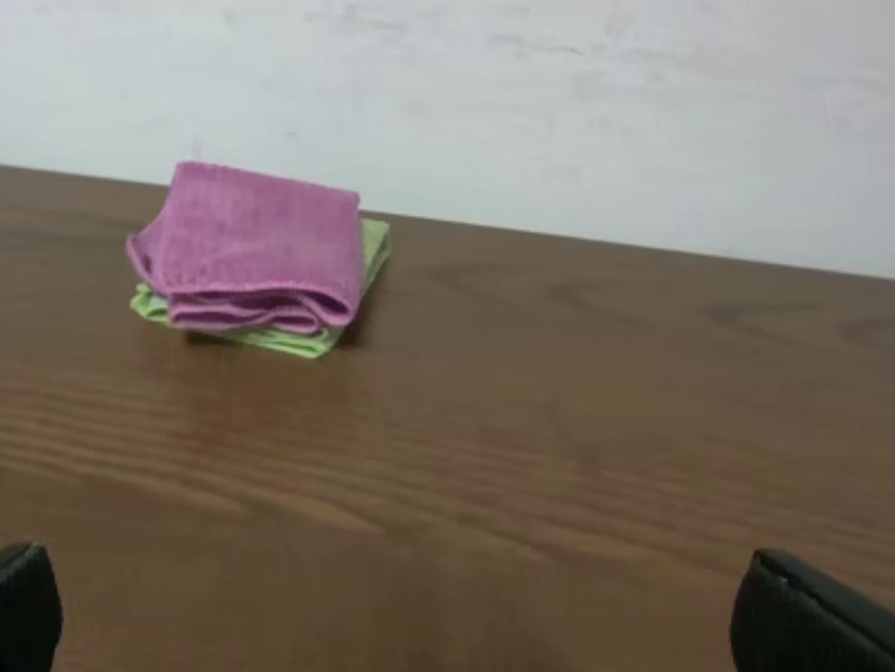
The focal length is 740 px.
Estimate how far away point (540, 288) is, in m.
0.536
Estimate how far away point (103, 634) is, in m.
0.272
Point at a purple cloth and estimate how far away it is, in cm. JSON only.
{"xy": [251, 247], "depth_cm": 42.5}
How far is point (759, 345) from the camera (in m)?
0.487
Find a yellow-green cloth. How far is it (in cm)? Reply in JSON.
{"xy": [272, 336], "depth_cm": 43.9}
